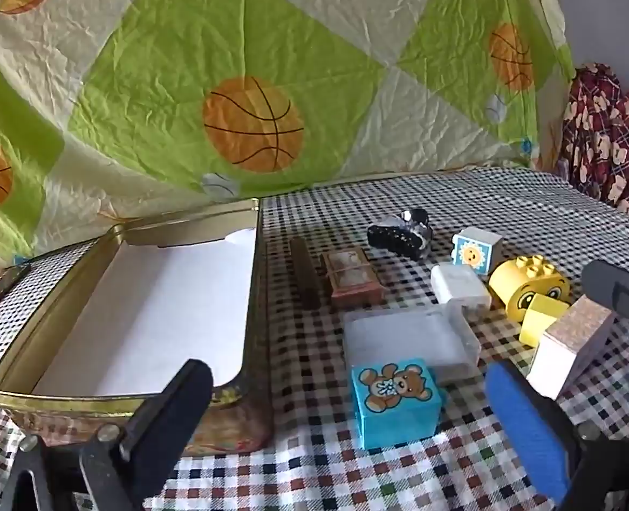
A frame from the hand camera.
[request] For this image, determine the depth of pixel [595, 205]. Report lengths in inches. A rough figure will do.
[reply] It's about 17 inches away.
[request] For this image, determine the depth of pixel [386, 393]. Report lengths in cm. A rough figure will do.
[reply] Pixel [386, 393] sits about 14 centimetres away.
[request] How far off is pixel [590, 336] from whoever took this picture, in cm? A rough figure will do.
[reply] Roughly 13 centimetres.
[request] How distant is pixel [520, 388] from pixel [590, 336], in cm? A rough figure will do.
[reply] It's about 11 centimetres.
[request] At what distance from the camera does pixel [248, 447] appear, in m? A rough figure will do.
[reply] Its depth is about 0.15 metres.
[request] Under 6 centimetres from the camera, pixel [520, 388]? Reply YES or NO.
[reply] NO
